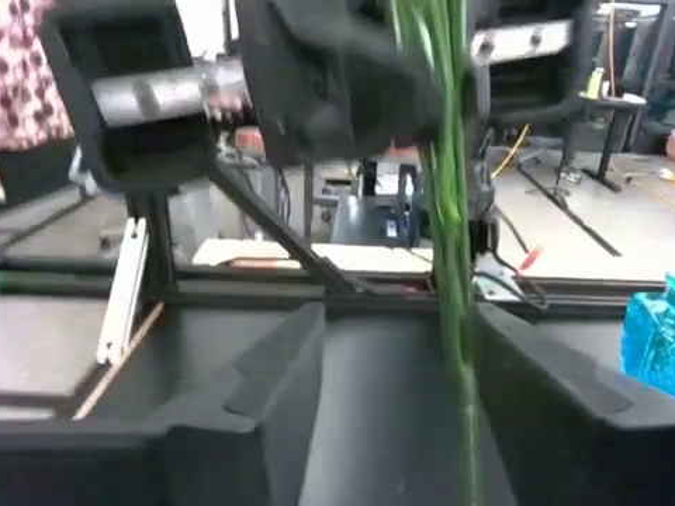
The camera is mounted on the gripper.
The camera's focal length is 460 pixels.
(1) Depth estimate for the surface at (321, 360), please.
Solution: Depth: 96 millimeters.
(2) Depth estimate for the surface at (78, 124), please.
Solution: Depth: 145 millimeters.
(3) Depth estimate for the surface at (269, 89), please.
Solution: Depth: 139 millimeters.
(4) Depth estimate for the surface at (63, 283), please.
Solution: Depth: 585 millimeters.
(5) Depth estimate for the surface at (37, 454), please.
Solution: Depth: 35 millimeters.
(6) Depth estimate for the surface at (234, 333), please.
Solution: Depth: 515 millimeters.
